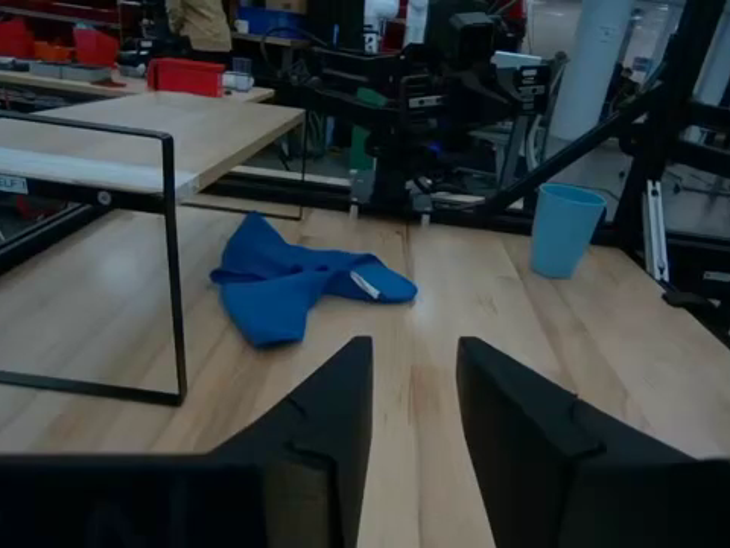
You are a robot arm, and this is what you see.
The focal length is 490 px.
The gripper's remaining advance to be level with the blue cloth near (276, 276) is 36.8 cm.
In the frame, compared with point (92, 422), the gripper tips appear higher.
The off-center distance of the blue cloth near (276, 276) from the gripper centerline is 11.5 cm left.
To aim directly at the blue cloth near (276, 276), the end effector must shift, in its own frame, down.
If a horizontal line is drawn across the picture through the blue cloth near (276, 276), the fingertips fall below it.
